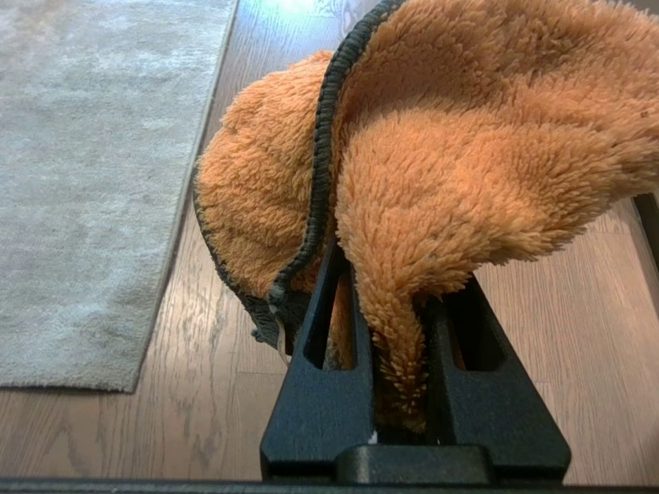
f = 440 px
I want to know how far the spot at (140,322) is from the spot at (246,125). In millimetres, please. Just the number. 666
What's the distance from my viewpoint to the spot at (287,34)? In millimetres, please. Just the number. 1090
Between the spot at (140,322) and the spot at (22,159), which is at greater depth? spot at (22,159)
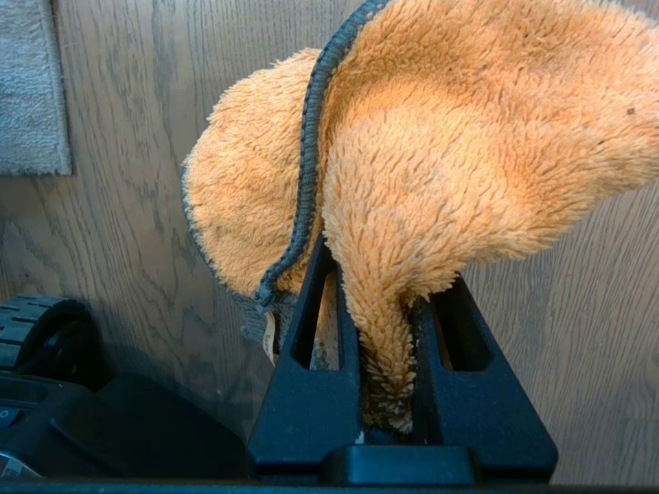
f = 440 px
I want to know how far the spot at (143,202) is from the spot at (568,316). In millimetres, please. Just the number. 497
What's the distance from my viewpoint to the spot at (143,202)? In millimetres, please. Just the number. 486
